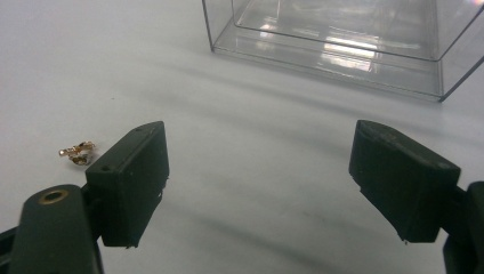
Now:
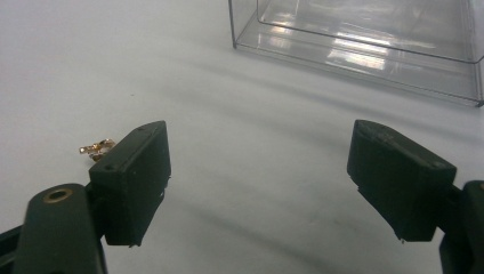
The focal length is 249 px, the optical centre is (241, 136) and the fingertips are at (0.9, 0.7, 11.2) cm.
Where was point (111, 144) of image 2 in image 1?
[91, 146]
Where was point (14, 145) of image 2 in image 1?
out of view
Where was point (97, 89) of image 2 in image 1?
[77, 93]
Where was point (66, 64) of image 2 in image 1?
[47, 69]
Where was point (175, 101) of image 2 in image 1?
[155, 103]
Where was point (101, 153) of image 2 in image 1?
[80, 155]
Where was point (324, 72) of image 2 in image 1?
[299, 73]
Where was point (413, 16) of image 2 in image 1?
[390, 17]
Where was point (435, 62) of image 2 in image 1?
[404, 61]
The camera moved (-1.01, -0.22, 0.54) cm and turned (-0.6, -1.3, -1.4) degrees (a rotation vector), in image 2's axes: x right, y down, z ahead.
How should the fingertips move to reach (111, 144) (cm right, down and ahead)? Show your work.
Same point in image 1: (91, 146)
Lens distortion: small
Corrected for the turn = (91, 146) rotated by (0.6, 1.3, 1.4) degrees = (98, 140)
Shift in x = 98 - 111 = -13 px
Pixels from centre = 98 - 241 = -143 px
Depth = (focal length × move right - pixels from centre × move ahead) / shift = (249 × (-1.01) - (-143) × 0.54) / (-13) = (-251.49 - (-77.22)) / (-13) = -174.27 / (-13) = 13.4 cm
Right of the camera = (x - centre x) × depth / focal length = (111 - 241) × 13.4 / 249 = -7.0 cm
Down from the camera = (y - centre y) × depth / focal length = (144 - 136) × 13.4 / 249 = 0.4 cm
From the fingertips = (right, down, depth) - fingertips = (-7.0, 0.4, 13.4) - (0.9, 0.7, 11.2) = (-7.9, -0.3, 2.2) cm
Would closing now pinch that exact spot? no
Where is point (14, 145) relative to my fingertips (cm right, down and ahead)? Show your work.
Same point in image 1: out of view, so can't triangulate
Depth by eye ≈ 14.1 cm
Right of the camera = (x - centre x) × depth / focal length = (14 - 241) × 14.1 / 249 = -12.9 cm
Down from the camera = (y - centre y) × depth / focal length = (145 - 136) × 14.1 / 249 = 0.5 cm
From the fingertips = (right, down, depth) - fingertips = (-12.9, 0.5, 14.1) - (0.9, 0.7, 11.2) = (-13.8, -0.2, 2.9) cm
Would closing now pinch that exact spot? no
